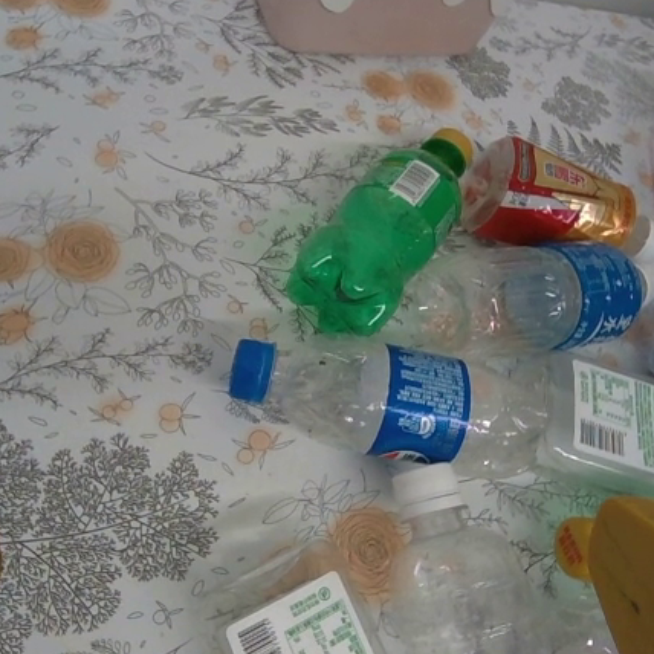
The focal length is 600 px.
With image x growing to the right, if the target is the white cap at [425, 489] and the gripper is at the white barcode label at [309, 631], is the error (target x minus gripper x) negative or positive? Format: JSON

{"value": "positive"}

If something were placed exactly halfway between the white cap at [425, 489] and the blue cap at [254, 359], would it appear to the left of the white cap at [425, 489]? Format: JSON

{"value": "yes"}

Looking from the camera, should the label 'the white barcode label at [309, 631] is on the left of the blue label at [428, 402]' be rejected? Format: JSON

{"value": "no"}

From the camera's view, the blue cap at [254, 359] is on which side of the green bottle at [353, 268]: right or left? Format: JSON

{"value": "left"}

Suppose the robot's fingers can barely span the green bottle at [353, 268]. Would they span the blue cap at [254, 359]? Format: JSON

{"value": "yes"}

